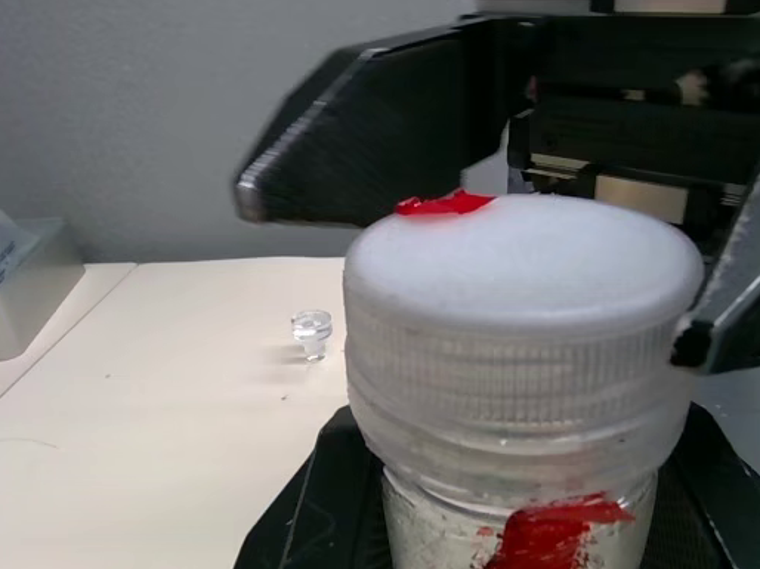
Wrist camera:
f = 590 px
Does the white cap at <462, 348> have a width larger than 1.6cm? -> yep
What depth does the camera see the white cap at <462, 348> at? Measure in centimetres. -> about 5.2cm
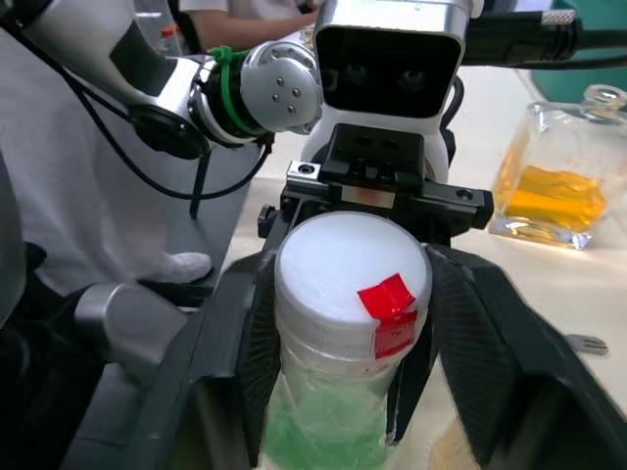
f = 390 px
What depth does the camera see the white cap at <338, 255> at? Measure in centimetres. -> about 8.8cm
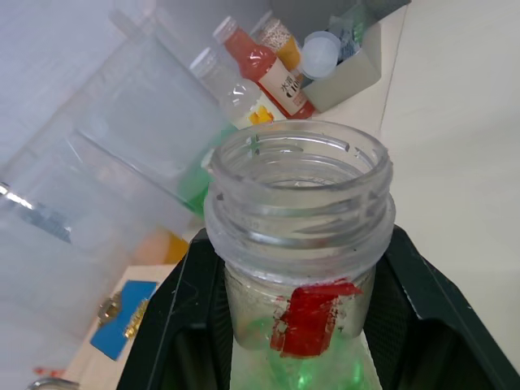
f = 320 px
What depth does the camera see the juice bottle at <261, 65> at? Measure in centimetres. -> about 49.6cm
